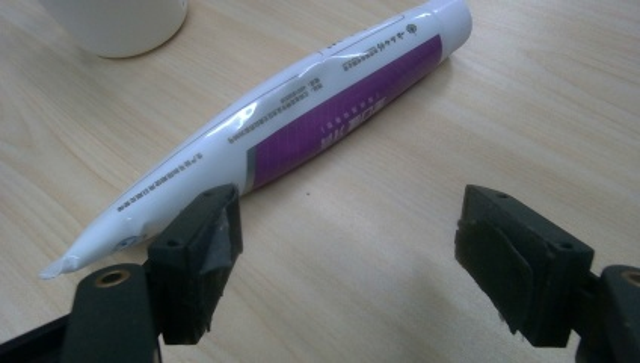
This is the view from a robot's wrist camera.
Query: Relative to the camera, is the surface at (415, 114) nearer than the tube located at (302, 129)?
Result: no
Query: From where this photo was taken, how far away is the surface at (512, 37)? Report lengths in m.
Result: 0.180 m
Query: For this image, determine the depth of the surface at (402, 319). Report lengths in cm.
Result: 11.9 cm
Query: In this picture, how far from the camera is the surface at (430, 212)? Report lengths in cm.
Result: 13.7 cm
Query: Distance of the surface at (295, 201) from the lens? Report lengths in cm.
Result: 14.3 cm
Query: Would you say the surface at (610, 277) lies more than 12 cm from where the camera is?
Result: no
